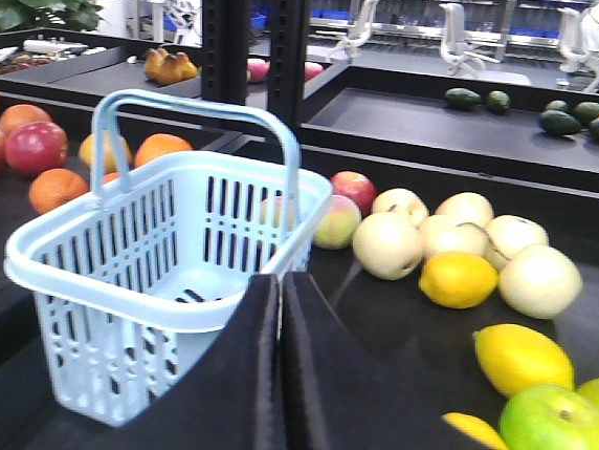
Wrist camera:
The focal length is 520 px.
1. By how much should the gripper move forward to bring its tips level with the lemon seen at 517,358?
Estimated 269 mm.
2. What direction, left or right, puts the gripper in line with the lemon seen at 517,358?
That's right.
